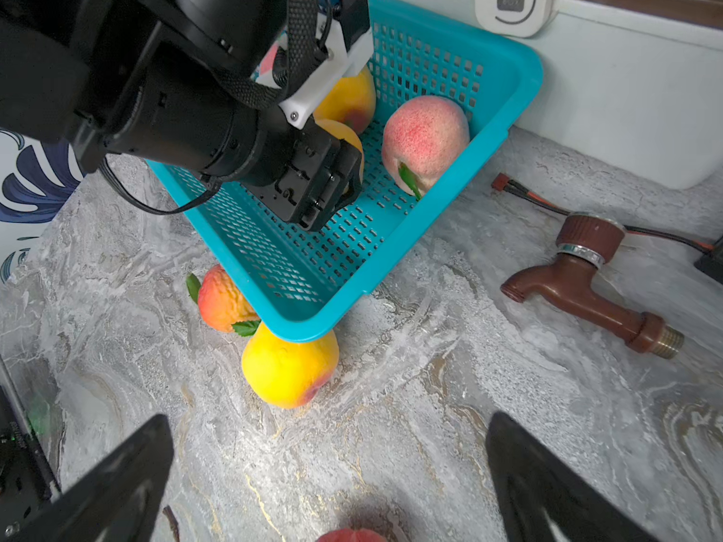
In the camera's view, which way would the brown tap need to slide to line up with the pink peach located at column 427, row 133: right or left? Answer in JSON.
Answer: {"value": "left"}
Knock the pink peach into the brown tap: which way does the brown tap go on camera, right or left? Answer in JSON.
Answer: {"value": "right"}
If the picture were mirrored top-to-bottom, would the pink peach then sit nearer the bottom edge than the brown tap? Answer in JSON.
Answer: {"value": "yes"}
